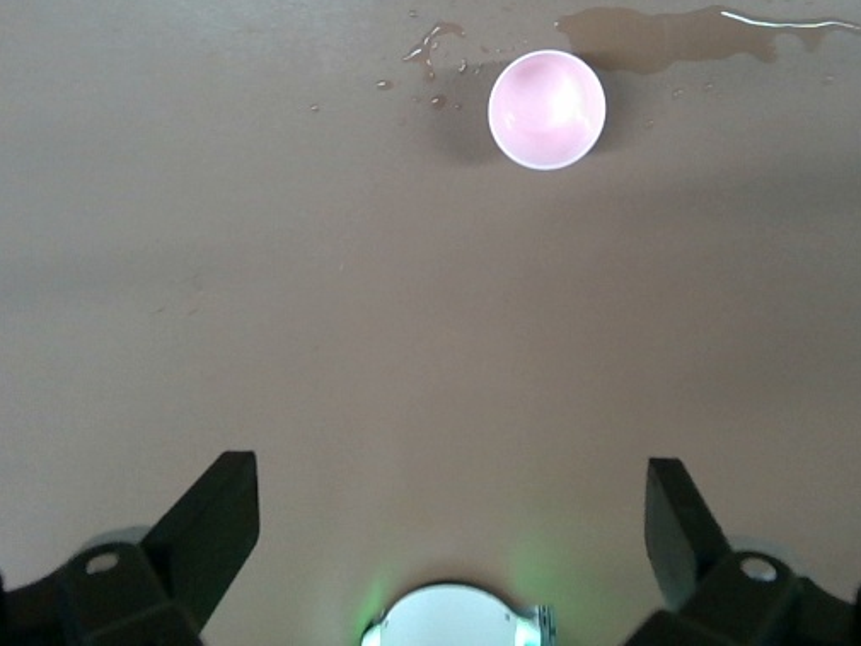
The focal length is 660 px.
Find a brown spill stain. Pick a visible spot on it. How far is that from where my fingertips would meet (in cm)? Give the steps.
Where the fingertips would meet: at (453, 494), depth ≈ 16.4 cm
Brown spill stain: at (612, 40), depth ≈ 49.6 cm
Ahead = object depth − fingertip depth = 49.6 − 16.4 = 33.2 cm
Right of the fingertips ≈ 9.9 cm
Down from the fingertips ≈ -21.6 cm
Total distance = √(ahead² + right² + down²) = √(33.2² + 9.9² + (-21.6)²) = 40.8 cm
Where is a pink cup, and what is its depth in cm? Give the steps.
Pixel: (548, 101)
Edges: (546, 50), (546, 169)
Apparent size = 169 − 50 = 119 px
Actual size ≈ 8.8 cm
Distance = focal length × actual size ÷ apparent size = 660 × 8.8 ÷ 119 = 48.8 cm
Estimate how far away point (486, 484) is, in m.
0.636
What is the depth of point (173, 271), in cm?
56.3
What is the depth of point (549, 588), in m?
0.680
